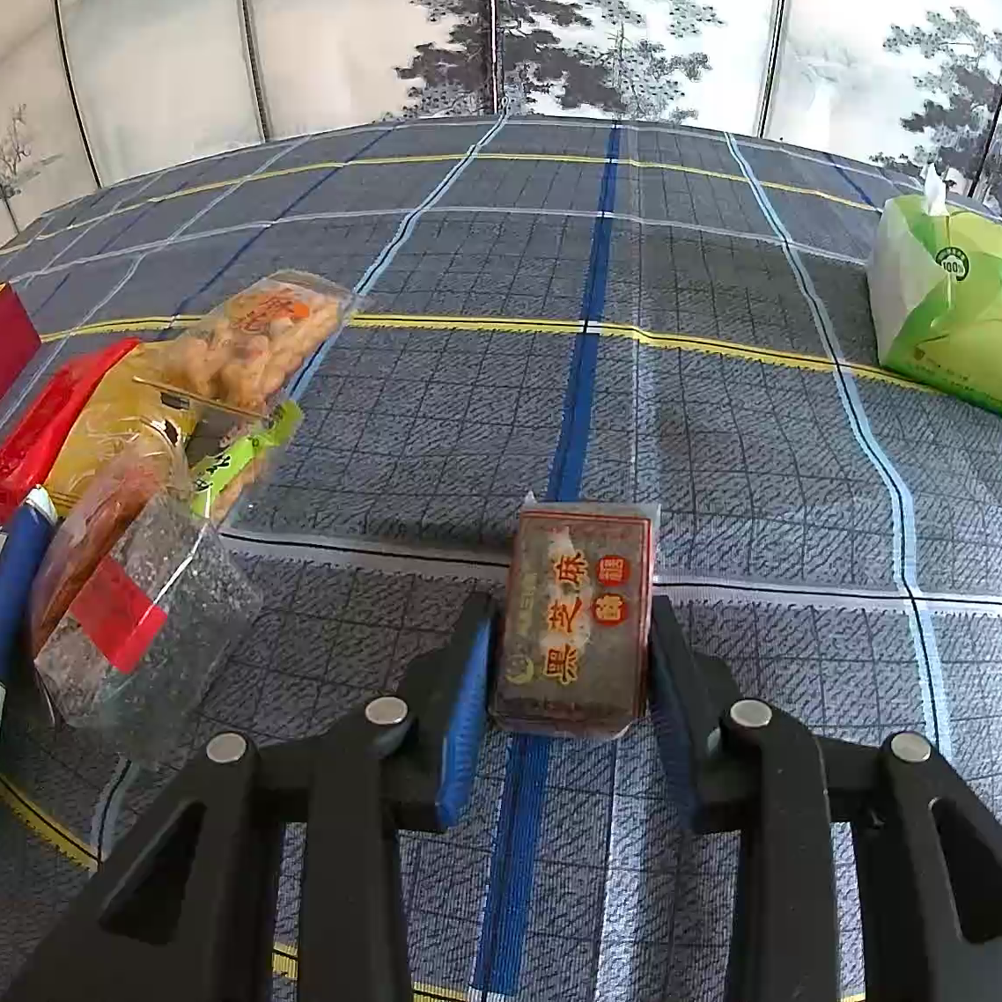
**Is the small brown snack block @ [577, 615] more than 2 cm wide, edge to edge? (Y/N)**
Y.

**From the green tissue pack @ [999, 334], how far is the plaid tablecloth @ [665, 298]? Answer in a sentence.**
Taking depth into account, the green tissue pack @ [999, 334] and the plaid tablecloth @ [665, 298] are 14.6 cm apart.

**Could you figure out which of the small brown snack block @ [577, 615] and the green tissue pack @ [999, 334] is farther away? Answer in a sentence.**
Of the small brown snack block @ [577, 615] and the green tissue pack @ [999, 334], the camera is farther from the green tissue pack.

